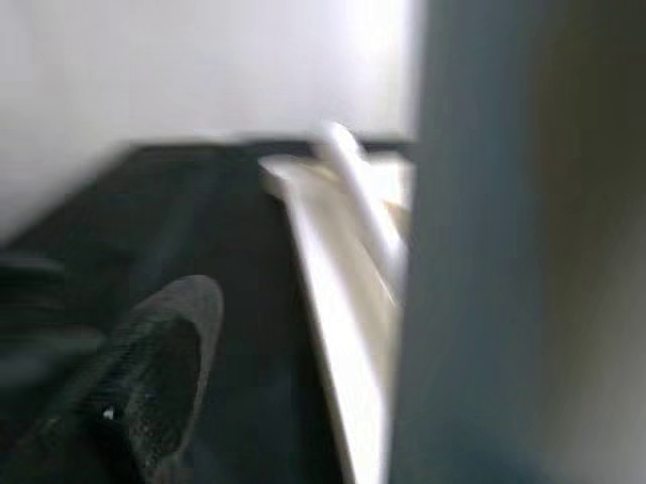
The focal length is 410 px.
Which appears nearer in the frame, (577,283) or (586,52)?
(577,283)

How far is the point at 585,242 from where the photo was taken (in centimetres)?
6.9

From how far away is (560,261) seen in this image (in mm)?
74

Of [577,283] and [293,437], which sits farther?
[293,437]

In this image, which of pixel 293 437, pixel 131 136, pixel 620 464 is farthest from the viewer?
pixel 131 136

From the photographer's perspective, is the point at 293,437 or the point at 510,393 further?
the point at 293,437

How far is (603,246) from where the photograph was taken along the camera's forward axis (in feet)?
0.22

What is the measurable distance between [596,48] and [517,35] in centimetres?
2.0

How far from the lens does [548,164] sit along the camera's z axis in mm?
108

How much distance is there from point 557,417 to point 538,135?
7.2 centimetres

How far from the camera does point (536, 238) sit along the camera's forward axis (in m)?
0.08

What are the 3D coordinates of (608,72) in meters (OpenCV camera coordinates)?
(0.065, -0.038, 0.094)

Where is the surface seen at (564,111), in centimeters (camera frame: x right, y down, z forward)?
(6.1, -3.2, 10.3)

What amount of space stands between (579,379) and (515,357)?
0.043ft

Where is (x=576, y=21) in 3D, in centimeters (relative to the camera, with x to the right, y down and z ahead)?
(6.0, -5.1, 9.7)

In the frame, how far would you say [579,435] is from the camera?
6.9 cm

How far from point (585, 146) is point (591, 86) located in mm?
14

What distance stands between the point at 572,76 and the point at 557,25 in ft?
0.04

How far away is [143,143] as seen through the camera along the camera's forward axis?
0.78 metres

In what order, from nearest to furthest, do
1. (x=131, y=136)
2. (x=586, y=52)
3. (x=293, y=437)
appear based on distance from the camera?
(x=586, y=52)
(x=293, y=437)
(x=131, y=136)

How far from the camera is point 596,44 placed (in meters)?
0.10

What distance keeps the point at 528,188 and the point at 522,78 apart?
3.0 centimetres

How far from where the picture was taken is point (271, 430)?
230mm
